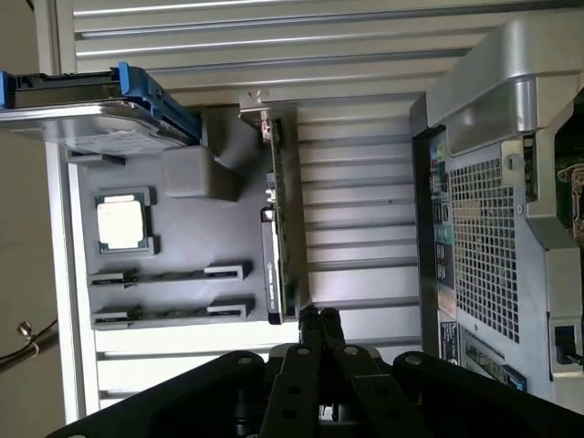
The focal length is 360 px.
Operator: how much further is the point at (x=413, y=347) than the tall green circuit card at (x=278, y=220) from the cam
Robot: about 0.081m
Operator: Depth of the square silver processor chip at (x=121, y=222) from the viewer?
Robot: about 0.333m
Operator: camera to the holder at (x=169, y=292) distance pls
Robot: about 0.346m
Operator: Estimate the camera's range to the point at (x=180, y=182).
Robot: about 0.206m
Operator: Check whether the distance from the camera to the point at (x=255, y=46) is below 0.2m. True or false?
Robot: false
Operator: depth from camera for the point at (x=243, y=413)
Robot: about 0.100m
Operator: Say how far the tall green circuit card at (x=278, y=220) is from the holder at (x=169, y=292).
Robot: about 0.151m
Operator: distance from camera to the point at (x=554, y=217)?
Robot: about 0.193m
